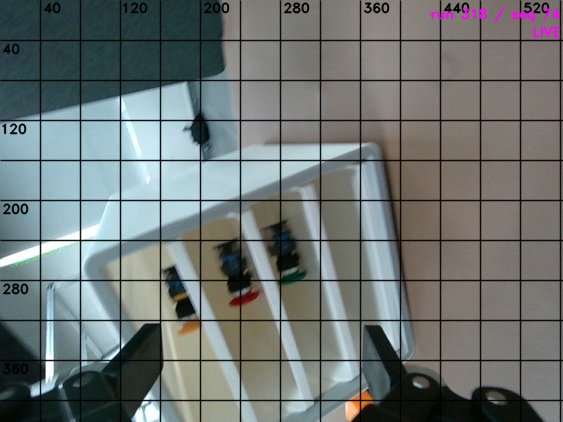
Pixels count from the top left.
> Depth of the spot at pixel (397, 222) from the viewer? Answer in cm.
roughly 37.9 cm
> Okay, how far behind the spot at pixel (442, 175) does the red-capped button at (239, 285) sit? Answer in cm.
roughly 11.2 cm
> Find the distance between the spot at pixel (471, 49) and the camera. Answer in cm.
roughly 23.8 cm
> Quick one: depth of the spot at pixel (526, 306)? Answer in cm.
roughly 26.9 cm
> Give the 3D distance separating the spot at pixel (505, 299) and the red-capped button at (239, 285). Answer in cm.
roughly 27.2 cm
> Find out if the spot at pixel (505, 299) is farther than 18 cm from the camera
yep
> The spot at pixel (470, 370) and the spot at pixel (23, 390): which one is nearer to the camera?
the spot at pixel (23, 390)
